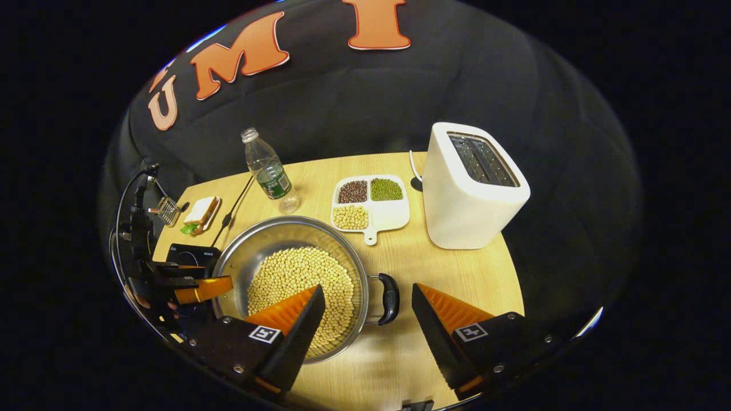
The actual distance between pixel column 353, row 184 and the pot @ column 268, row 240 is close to 22 centimetres.
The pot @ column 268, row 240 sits 28 centimetres from the camera.
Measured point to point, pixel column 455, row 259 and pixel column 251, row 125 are 63 centimetres apart.
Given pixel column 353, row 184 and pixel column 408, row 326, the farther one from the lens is pixel column 353, row 184.
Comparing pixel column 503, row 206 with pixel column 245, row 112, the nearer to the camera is pixel column 503, row 206.
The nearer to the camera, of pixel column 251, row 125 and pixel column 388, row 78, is pixel column 388, row 78.
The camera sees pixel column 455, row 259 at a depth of 28 centimetres.
